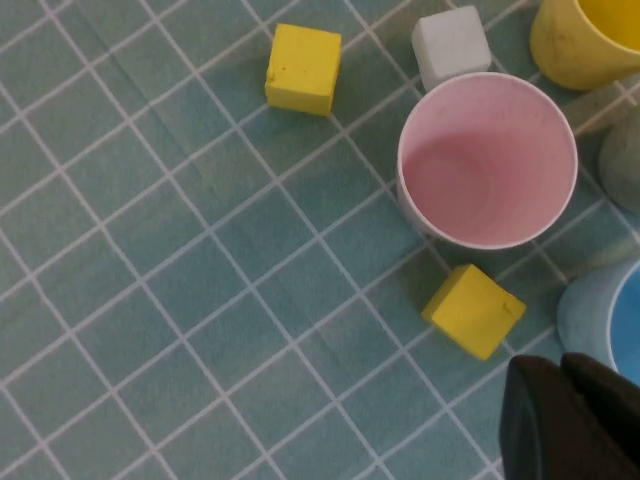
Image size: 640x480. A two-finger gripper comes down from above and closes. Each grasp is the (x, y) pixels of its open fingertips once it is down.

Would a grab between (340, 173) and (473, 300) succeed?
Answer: No

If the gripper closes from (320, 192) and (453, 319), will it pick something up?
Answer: No

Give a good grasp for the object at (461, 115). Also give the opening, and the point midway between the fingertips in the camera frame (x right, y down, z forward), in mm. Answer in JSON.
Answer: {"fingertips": [[410, 106], [541, 237]], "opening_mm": 90, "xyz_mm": [74, -37, 297]}

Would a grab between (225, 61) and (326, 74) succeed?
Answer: No

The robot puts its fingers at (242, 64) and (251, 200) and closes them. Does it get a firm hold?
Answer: No

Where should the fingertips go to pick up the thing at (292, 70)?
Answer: [[255, 69], [356, 88]]

